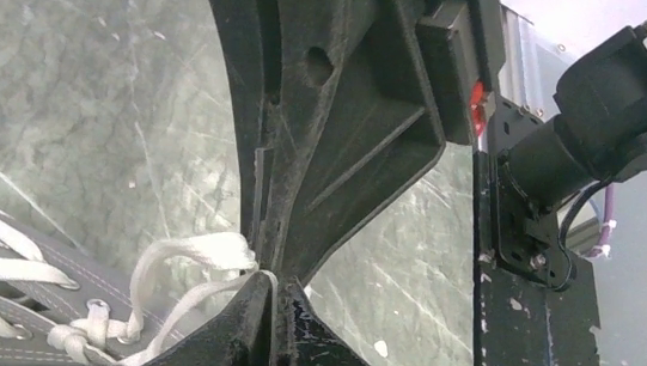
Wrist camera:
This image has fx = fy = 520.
The distance from the camera to the spot at pixel x=487, y=282 comes out to 39.2 centimeters.
Relative to the camera, the spot at pixel x=97, y=248 sits at a depth of 26.7 centimeters.
Between the spot at pixel x=487, y=282 and the spot at pixel x=248, y=141, the distance is 29.9 centimeters.
The spot at pixel x=535, y=190 sits 44.1 centimeters from the camera.
The spot at pixel x=60, y=14 has a depth from the camera of 33.8 centimeters.
The spot at pixel x=248, y=141 sits 14.6 centimeters from the camera.
Taking depth into account, the spot at pixel x=60, y=14 and the spot at pixel x=376, y=365 are 30.4 centimeters apart.
The camera sees the spot at pixel x=563, y=279 at a depth of 41.8 centimeters.
